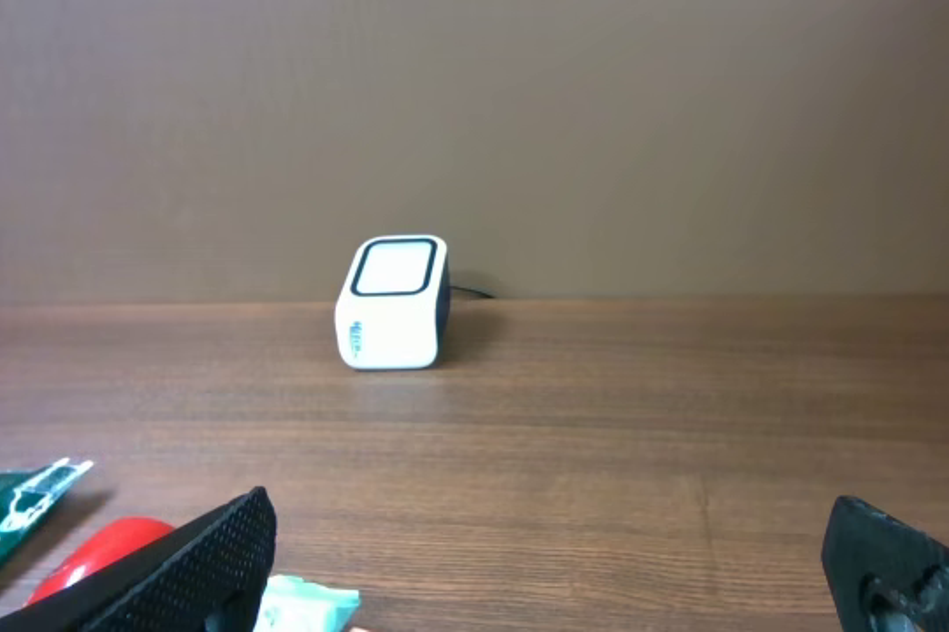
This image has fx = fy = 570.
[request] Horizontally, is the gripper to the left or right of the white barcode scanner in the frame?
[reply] right
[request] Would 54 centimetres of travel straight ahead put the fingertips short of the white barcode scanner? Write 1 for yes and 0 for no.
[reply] 0
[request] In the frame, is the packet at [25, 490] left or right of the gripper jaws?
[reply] left
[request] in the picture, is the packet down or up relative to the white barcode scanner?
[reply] down
